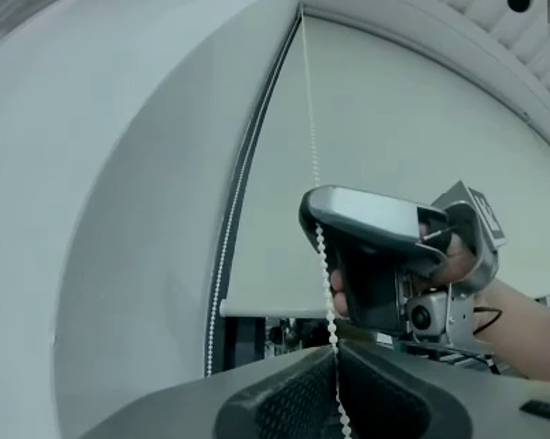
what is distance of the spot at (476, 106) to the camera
Around 616 mm.
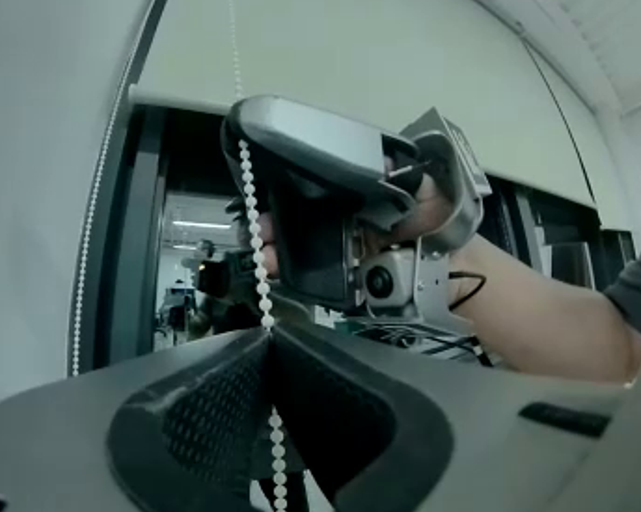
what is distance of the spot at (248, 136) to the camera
Around 115 mm.
